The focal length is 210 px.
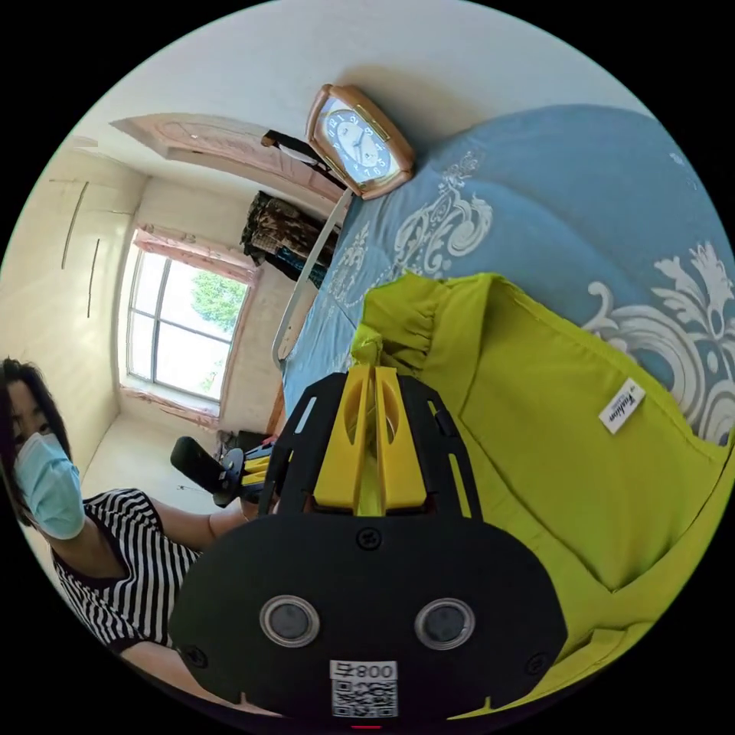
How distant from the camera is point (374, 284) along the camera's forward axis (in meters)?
0.382

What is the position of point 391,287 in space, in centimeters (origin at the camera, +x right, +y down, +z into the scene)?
(2.6, -9.2, 21.9)

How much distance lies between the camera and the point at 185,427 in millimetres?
2638

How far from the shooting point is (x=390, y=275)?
0.332 meters

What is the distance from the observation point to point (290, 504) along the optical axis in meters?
0.056

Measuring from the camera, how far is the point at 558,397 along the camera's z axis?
9.8cm

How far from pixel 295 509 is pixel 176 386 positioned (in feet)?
13.242

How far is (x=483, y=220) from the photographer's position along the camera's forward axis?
0.610 feet

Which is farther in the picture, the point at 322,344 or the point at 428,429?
the point at 322,344

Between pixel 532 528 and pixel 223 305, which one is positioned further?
pixel 223 305

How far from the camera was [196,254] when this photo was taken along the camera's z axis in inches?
68.61

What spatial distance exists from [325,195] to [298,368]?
1.345 m

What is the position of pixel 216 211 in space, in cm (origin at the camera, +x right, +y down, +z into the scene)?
(-169.0, -180.7, 161.7)

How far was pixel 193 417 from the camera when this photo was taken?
2.612 metres

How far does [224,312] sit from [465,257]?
3081mm

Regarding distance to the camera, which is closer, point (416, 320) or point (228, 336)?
point (416, 320)

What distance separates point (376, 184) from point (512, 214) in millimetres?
527

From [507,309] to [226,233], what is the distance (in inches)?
110.84

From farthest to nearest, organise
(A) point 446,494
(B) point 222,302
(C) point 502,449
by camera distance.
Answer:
1. (B) point 222,302
2. (C) point 502,449
3. (A) point 446,494

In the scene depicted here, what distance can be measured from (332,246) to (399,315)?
5.532ft

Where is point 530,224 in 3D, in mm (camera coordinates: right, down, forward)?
(151, -137, 134)

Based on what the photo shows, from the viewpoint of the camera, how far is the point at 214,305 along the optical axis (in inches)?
91.68

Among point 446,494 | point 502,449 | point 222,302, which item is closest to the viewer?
point 446,494
